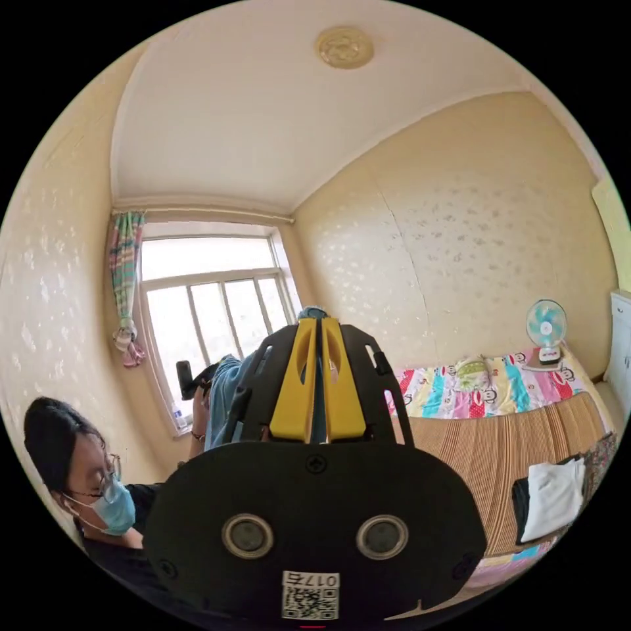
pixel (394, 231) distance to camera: 5.7 feet
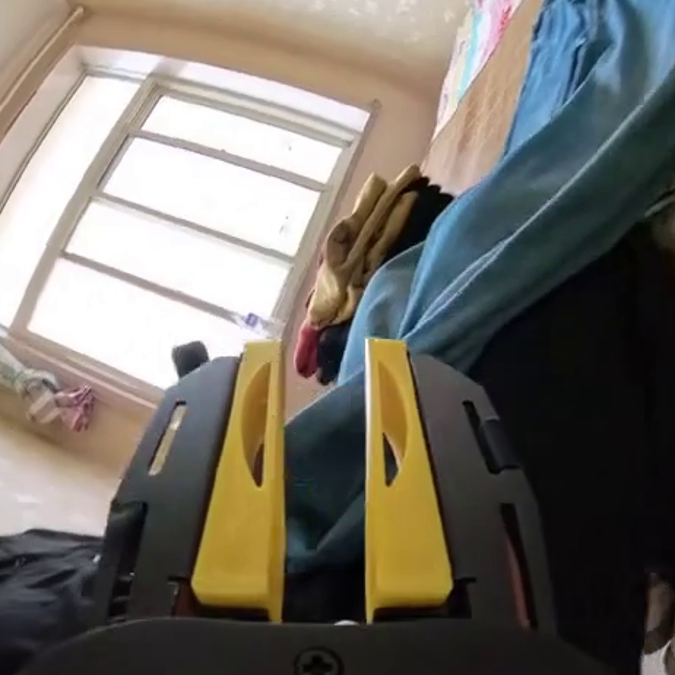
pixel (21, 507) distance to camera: 3.2 feet
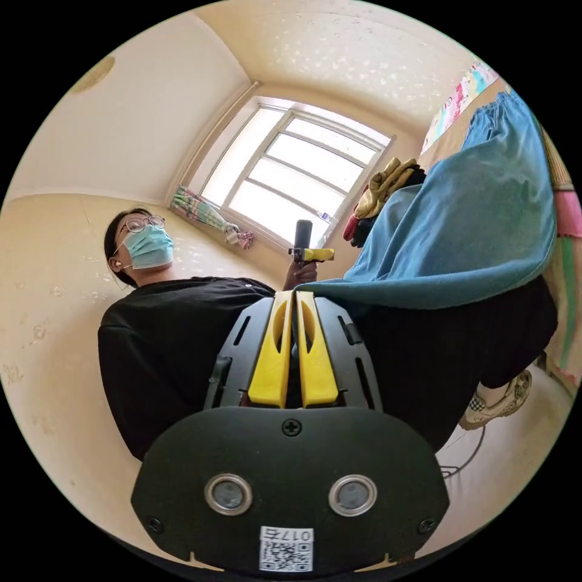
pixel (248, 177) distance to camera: 6.4 feet
